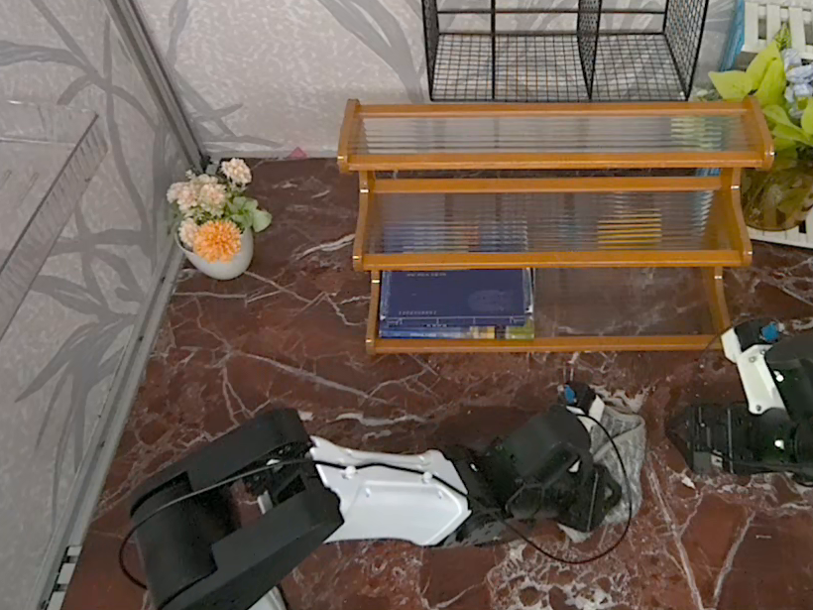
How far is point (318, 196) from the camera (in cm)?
118.4
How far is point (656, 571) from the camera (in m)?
0.82
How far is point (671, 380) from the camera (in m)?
0.97
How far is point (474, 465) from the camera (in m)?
0.67
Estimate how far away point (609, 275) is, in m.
1.09
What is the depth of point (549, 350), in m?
1.00
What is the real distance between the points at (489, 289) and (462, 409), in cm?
16.5
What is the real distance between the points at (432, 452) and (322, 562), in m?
0.30
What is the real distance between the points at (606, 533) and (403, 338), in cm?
35.9
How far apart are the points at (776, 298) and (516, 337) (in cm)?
39.3
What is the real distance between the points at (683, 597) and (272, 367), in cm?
58.7
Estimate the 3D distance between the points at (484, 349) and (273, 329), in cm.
30.1
